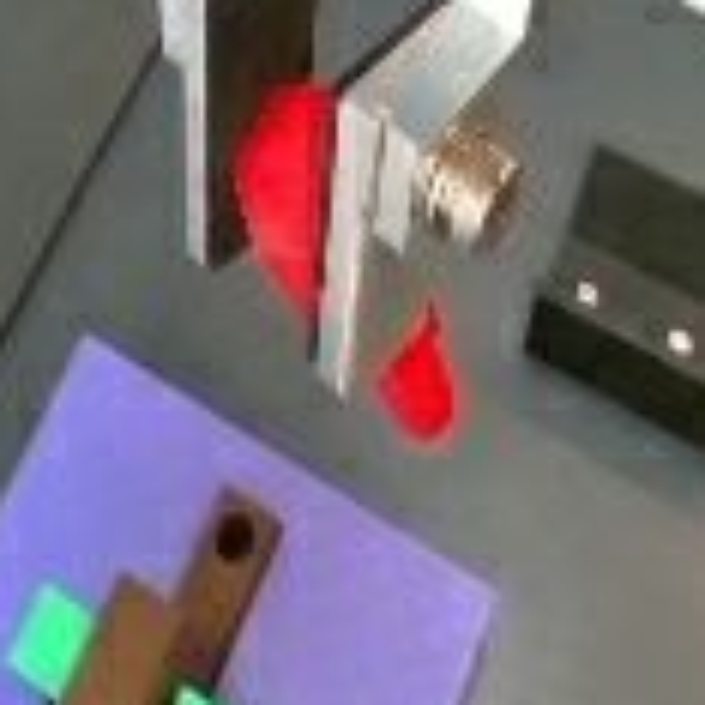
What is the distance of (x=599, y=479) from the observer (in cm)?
50.7

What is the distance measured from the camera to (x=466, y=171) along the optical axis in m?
0.113

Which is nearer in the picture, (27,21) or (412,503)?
(412,503)

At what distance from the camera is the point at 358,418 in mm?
523

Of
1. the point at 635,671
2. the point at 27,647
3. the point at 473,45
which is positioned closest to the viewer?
the point at 473,45

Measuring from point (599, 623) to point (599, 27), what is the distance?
28.0 centimetres

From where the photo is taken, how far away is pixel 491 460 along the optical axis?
513mm

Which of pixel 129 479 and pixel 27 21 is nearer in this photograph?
pixel 129 479

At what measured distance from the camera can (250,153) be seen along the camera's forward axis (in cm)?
14.4

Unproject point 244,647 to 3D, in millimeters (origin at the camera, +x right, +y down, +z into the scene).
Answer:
(-50, 102, 426)

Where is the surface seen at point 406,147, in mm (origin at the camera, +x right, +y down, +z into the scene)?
(6, -17, 111)

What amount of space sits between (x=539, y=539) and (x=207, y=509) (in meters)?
0.173

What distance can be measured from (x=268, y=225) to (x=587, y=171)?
0.422 metres

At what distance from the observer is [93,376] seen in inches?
18.75

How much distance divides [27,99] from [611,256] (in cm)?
34.2

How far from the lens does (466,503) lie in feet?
1.654

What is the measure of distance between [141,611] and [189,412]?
0.417 ft

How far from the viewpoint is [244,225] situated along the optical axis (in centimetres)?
15.3

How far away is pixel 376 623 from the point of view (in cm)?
42.9

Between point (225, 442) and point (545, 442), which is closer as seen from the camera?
point (225, 442)

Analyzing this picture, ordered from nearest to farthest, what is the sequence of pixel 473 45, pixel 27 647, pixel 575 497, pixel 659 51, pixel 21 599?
pixel 473 45 → pixel 27 647 → pixel 21 599 → pixel 575 497 → pixel 659 51

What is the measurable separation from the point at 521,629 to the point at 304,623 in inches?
4.67

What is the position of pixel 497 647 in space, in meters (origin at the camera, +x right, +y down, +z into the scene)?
(0.072, 0.112, 0.478)
